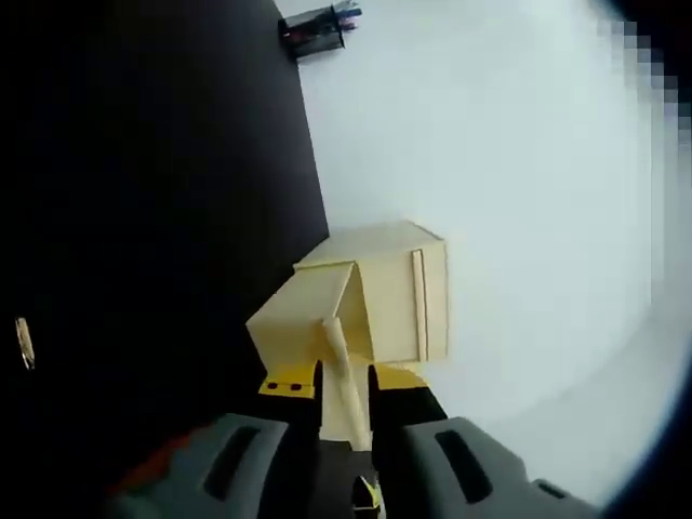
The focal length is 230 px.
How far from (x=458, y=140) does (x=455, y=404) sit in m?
0.61

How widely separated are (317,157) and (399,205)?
15.5cm

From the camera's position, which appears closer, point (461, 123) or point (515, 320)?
point (461, 123)

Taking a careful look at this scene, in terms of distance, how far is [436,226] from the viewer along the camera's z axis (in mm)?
354

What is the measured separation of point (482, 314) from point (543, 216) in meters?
0.23

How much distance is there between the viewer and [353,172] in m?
0.35

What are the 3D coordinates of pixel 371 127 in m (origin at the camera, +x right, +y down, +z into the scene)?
(0.035, -0.214, 0.321)

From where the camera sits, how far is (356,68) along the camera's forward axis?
0.951 feet

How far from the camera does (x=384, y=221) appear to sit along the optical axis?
360 millimetres

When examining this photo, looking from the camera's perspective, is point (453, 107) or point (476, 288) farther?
point (476, 288)

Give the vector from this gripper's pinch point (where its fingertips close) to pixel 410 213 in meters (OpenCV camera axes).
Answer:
(0.100, -0.126, 0.229)

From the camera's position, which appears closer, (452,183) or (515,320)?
(452,183)

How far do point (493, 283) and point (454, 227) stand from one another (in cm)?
13.9

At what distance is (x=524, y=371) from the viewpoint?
0.42m

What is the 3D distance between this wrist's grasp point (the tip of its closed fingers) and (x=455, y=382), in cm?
47.2

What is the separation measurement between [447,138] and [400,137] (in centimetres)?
7.9

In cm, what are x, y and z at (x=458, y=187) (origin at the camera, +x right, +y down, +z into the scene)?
(17.9, -12.0, 33.2)

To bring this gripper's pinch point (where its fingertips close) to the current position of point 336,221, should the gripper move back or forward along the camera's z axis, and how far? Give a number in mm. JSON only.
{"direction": "forward", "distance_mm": 245}

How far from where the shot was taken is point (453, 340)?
410 millimetres

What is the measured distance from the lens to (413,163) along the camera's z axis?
33.1 centimetres

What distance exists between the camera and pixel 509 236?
13.44 inches

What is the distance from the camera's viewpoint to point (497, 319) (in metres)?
0.39

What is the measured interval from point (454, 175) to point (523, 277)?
247 mm

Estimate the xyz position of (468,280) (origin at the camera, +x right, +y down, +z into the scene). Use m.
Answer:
(0.215, 0.036, 0.373)

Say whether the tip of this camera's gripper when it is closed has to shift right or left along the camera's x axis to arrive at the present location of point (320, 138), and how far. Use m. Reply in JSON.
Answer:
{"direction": "left", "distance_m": 0.045}
